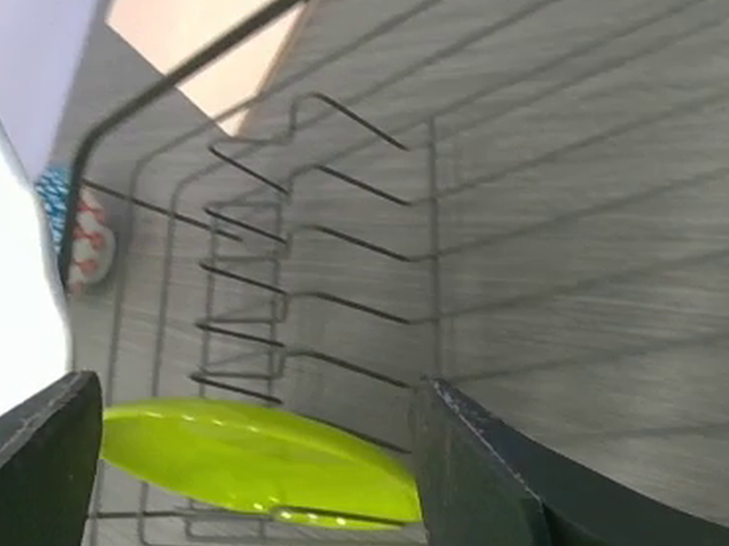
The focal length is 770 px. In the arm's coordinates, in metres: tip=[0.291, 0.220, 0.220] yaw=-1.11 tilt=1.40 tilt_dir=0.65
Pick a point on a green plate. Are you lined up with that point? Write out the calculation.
Green plate: at (243, 458)
Where the gripper would land, going straight down: (679, 516)
Offset right in the picture ≈ -0.116 m
Offset up in the picture ≈ 0.024 m
Picture right, in the arm's axes = (cos(yaw), sin(yaw)) = (cos(-1.11), sin(-1.11)) = (0.445, -0.896)
Picture up, in the arm's axes = (-sin(yaw), cos(yaw)) = (0.896, 0.445)
Move = offset right * picture right + offset up * picture up = -0.116 * (0.445, -0.896) + 0.024 * (0.896, 0.445) = (-0.030, 0.115) m
New position = tip + move = (0.291, 0.220) + (-0.030, 0.115) = (0.261, 0.335) m
Distance to move = sqrt((-0.030)^2 + 0.115^2) = 0.119 m
Lined up (within 0.02 m)? 0.119 >= 0.02, so no
